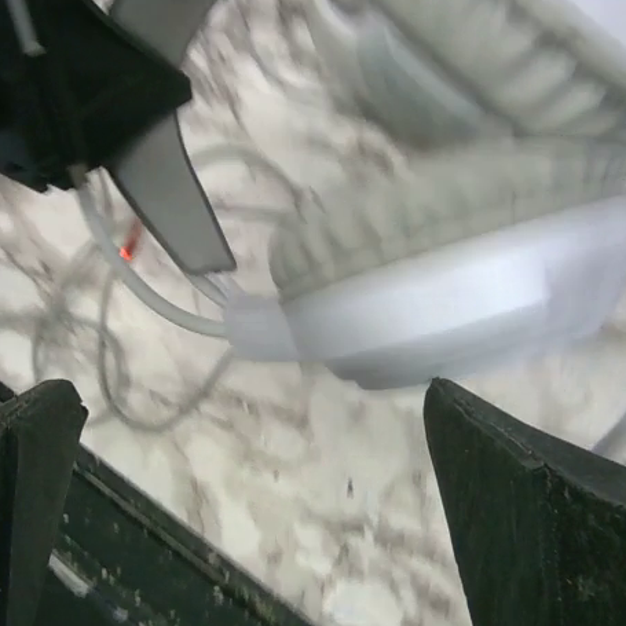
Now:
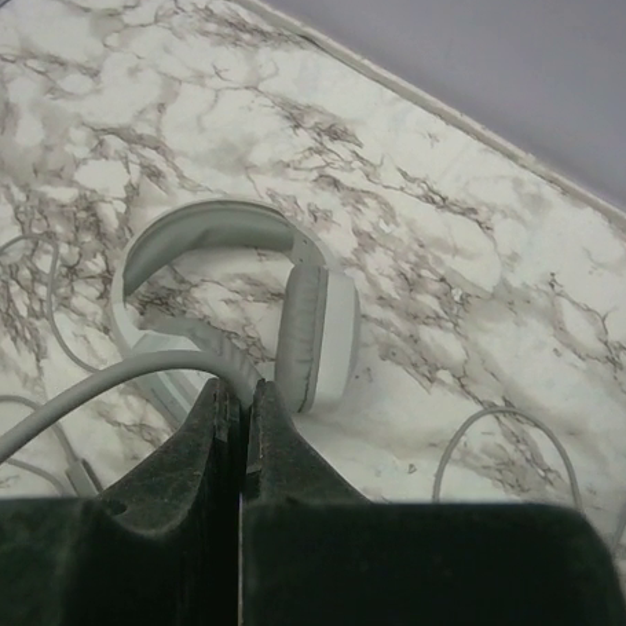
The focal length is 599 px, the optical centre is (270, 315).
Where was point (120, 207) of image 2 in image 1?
out of view
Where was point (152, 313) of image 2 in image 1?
hidden
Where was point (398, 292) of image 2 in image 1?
out of view
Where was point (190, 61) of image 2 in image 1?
out of view
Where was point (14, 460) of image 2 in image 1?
[239, 209]
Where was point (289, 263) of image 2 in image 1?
out of view
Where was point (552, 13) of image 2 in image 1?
out of view
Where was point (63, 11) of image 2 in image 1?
out of view
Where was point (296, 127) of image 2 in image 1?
out of view
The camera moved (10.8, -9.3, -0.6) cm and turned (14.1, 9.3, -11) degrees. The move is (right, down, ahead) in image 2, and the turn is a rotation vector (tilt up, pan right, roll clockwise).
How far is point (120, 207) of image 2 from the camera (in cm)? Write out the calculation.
Same point in image 1: out of view, so can't triangulate
Estimated depth ≈ 55.6 cm
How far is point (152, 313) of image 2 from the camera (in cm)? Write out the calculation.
Same point in image 1: hidden, so can't triangulate
Estimated depth ≈ 51.2 cm
